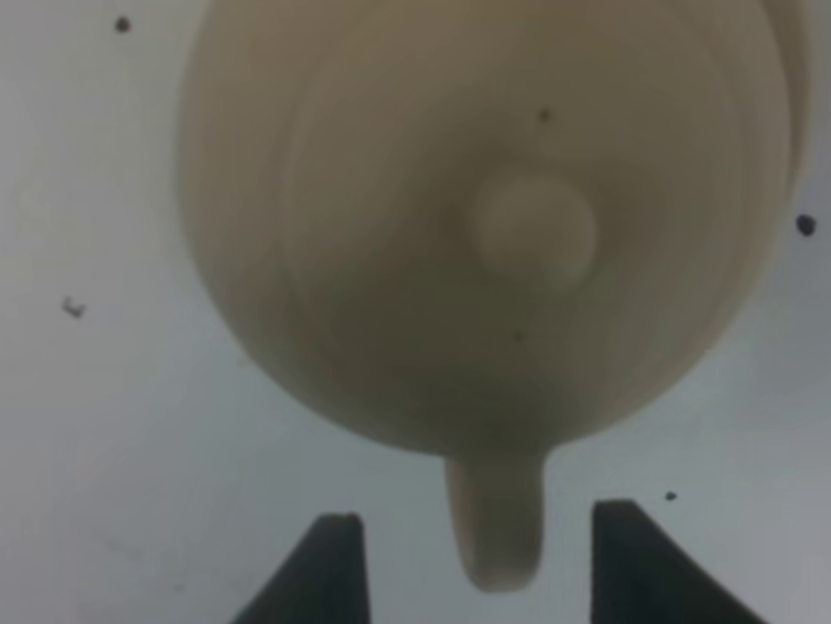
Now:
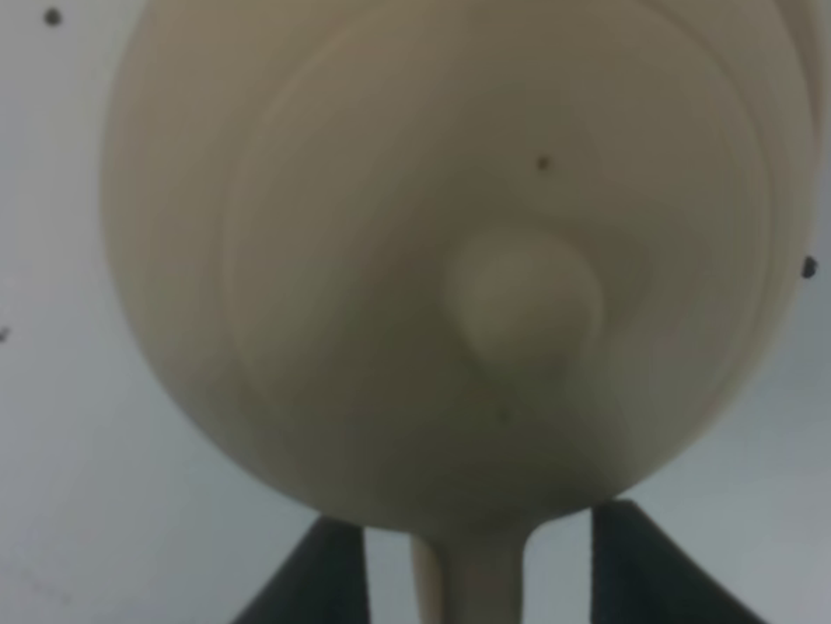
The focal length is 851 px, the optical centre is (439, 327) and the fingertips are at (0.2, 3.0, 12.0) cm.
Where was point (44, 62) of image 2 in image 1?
[116, 66]
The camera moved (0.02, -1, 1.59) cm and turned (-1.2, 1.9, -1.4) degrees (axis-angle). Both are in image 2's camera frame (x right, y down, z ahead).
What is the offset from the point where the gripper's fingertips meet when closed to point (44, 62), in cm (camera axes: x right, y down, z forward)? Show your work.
Same point in image 1: (116, 66)
Lens distortion: small
With the camera's turn undone = (116, 66) rotated by (1.2, -1.9, 1.4) degrees = (88, 34)
Parallax in x = 88 - 44 = 44 px
Pixels from centre = 88 - 439 = -351 px
Depth = (focal length * move right - pixels from centre * move ahead) / parallax = (851 * 0.02 - (-351) * 1.59) / 44 = (17.02 - (-558.09)) / 44 = 575.11 / 44 = 13.1 cm
Right of the camera = (x - centre x) * depth / focal length = (44 - 439) * 13.1 / 851 = -6.1 cm
Down from the camera = (y - centre y) * depth / focal length = (62 - 327) * 13.1 / 851 = -4.1 cm
Offset = (right, down, depth) - fingertips = (-6.1, -4.1, 13.1) - (0.2, 3.0, 12.0) = (-6.3, -7.1, 1.1) cm
Between the fingers? no
